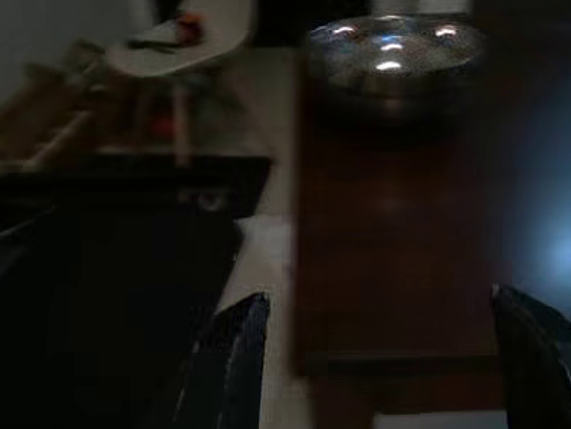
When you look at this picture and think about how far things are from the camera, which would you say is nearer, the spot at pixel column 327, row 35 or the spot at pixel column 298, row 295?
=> the spot at pixel column 298, row 295
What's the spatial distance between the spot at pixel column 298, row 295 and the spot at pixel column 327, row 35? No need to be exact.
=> approx. 31 cm
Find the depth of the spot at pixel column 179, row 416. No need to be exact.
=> approx. 8 cm
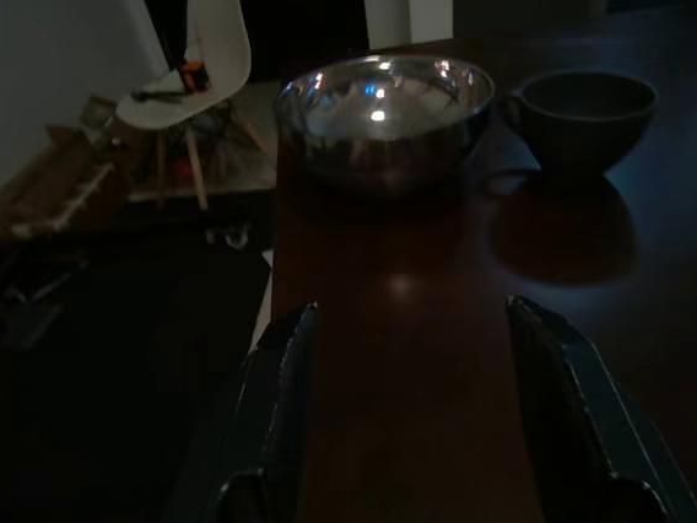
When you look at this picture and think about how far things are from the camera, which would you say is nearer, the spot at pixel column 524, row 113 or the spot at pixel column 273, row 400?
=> the spot at pixel column 273, row 400
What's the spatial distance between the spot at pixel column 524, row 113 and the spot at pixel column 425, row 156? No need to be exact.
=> approx. 8 cm
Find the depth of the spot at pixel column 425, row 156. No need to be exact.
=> approx. 33 cm
